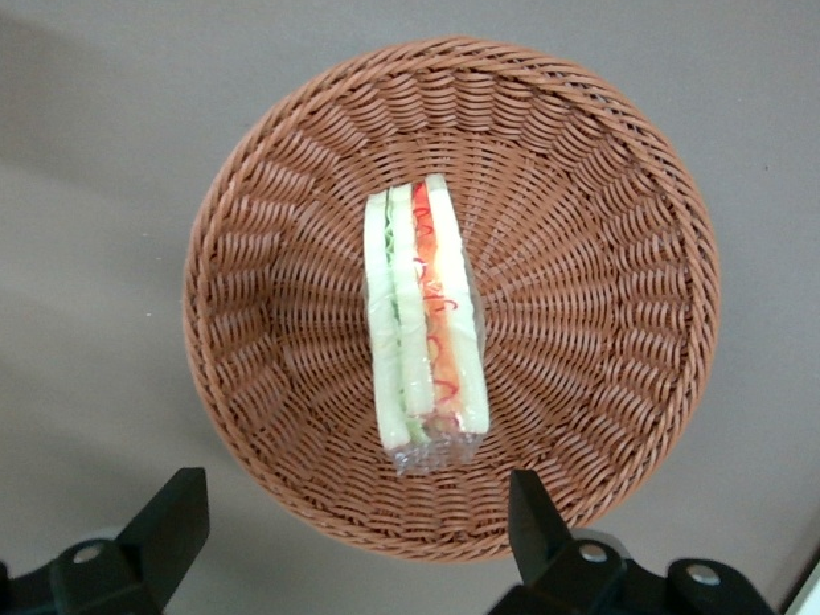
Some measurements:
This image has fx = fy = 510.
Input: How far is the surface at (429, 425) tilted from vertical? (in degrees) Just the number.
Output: 77
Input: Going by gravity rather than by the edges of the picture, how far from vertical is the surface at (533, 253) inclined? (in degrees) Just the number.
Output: 80
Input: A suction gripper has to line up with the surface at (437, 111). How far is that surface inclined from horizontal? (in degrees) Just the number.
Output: 65
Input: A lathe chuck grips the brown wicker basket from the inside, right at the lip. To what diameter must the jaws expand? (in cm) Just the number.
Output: 27.3
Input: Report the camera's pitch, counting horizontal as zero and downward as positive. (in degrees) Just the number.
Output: 79
